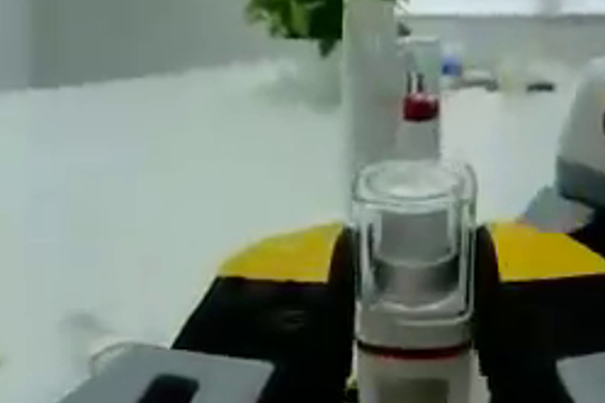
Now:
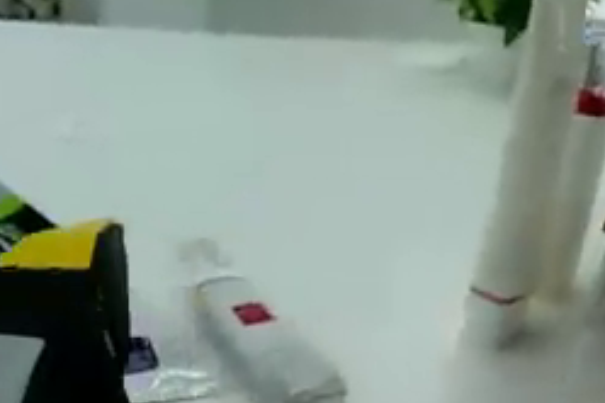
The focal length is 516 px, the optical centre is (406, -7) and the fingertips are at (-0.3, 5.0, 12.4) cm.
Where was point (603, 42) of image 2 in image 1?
[418, 51]
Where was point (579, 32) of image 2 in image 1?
[394, 48]
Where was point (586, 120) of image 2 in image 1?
[415, 125]
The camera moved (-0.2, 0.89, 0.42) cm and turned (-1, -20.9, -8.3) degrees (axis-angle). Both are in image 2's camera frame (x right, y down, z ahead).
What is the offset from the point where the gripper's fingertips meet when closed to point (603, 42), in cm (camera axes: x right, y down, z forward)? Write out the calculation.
Match in image 1: (418, 51)
Lens distortion: too large to triangulate
Estimated depth ≈ 27.9 cm
Right of the camera ≈ 11.3 cm
Down from the camera ≈ 2.8 cm
From the fingertips = (right, down, depth) − fingertips = (11.3, 2.8, 27.9) − (-0.3, 5.0, 12.4) = (11.6, -2.2, 15.5) cm
Between the fingers? no
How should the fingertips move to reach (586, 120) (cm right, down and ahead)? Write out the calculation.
Match in image 1: (415, 125)
Lens distortion: too large to triangulate
Estimated depth ≈ 27.4 cm
Right of the camera ≈ 10.2 cm
Down from the camera ≈ 7.2 cm
From the fingertips = (right, down, depth) − fingertips = (10.2, 7.2, 27.4) − (-0.3, 5.0, 12.4) = (10.5, 2.2, 15.0) cm
Between the fingers? no
